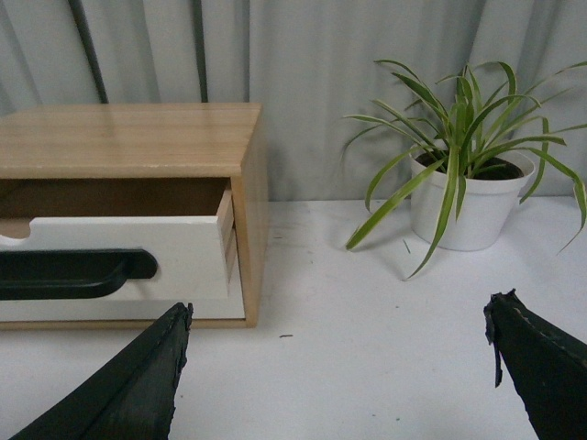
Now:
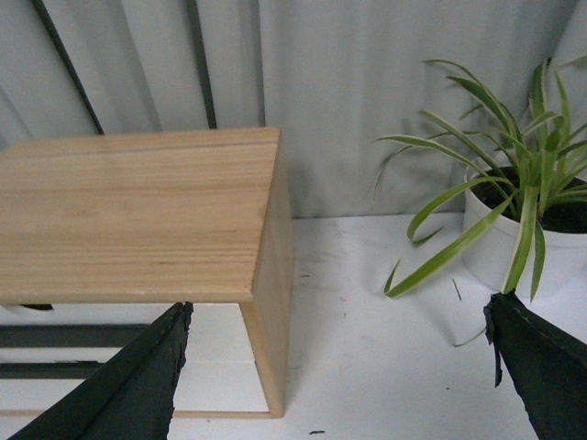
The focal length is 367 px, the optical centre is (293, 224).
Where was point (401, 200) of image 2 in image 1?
[361, 184]
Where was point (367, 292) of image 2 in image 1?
[331, 248]
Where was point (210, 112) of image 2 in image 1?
[204, 96]
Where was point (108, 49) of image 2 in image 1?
[126, 35]
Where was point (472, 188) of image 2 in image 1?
[415, 159]
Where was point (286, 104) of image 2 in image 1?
[267, 91]
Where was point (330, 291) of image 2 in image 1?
[299, 247]
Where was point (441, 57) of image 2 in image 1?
[387, 58]
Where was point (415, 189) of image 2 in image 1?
[372, 173]
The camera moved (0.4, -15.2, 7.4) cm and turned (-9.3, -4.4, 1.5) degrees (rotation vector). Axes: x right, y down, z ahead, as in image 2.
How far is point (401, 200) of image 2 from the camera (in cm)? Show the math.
Same point in image 1: (361, 184)
Lens distortion: small
Without the rotation = (361, 184) rotated by (9.3, 4.4, -1.5) degrees = (391, 119)
Shift in y = 119 − 200 = -81 px
Pixels from centre = 119 − 224 = -105 px
Depth = (focal length × move down − pixels from centre × move ahead) / shift = (367 × (-15.2) − (-105) × 7.4) / (-81) = (-5578.4 − (-777)) / (-81) = -4801.4 / (-81) = 59.3 cm
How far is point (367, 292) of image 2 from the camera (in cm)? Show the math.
Same point in image 1: (331, 248)
Lens distortion: small
Without the rotation = (331, 248) rotated by (9.3, 4.4, -1.5) degrees = (360, 187)
Shift in y = 187 − 292 = -105 px
Pixels from centre = 187 − 224 = -37 px
Depth = (focal length × move down − pixels from centre × move ahead) / shift = (367 × (-15.2) − (-37) × 7.4) / (-105) = (-5578.4 − (-273.8)) / (-105) = -5304.6 / (-105) = 50.5 cm
